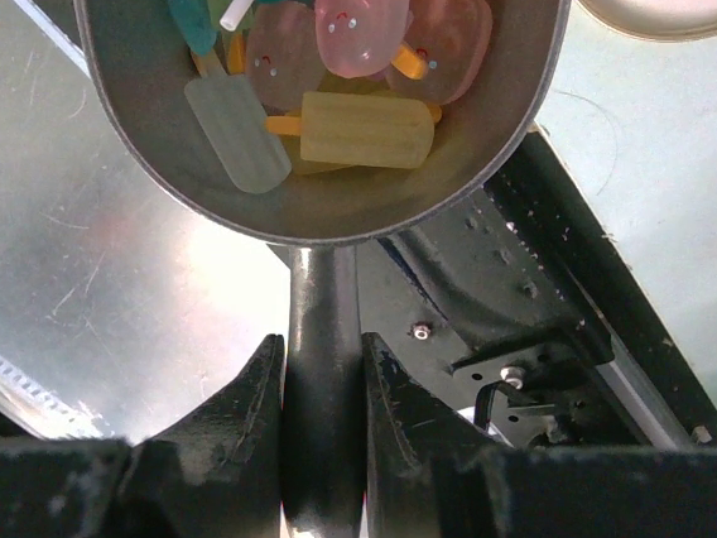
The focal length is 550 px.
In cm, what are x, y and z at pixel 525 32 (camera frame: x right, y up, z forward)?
(3.0, 4.2, 9.8)

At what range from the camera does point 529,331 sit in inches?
11.51

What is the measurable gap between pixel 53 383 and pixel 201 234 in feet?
0.943

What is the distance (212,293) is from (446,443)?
11.22 inches

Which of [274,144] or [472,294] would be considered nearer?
[274,144]

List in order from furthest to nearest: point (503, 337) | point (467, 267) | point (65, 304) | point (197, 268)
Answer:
point (65, 304) → point (197, 268) → point (503, 337) → point (467, 267)

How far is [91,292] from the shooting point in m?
0.377

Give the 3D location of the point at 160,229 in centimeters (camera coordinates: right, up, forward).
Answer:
(-11.7, 2.4, 31.6)

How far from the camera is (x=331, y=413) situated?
0.373 feet

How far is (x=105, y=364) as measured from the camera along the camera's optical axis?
43.5 cm

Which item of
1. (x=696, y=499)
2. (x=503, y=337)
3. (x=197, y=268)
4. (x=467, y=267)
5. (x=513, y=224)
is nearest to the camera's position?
(x=696, y=499)

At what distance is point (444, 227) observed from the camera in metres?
0.265

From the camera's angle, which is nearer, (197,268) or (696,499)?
(696,499)

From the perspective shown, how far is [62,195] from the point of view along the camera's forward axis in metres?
0.320

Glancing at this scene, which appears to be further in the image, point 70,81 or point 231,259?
point 231,259

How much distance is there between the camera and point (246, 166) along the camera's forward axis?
114 mm

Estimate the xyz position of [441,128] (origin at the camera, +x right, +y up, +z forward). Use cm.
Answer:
(1.7, 2.9, 11.5)

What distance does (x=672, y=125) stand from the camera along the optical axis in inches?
8.35

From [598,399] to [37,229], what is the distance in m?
0.362

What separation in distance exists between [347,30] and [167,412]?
0.429 meters

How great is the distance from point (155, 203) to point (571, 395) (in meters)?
0.257

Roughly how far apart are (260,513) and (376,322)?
0.234 meters

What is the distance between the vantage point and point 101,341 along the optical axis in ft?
1.364
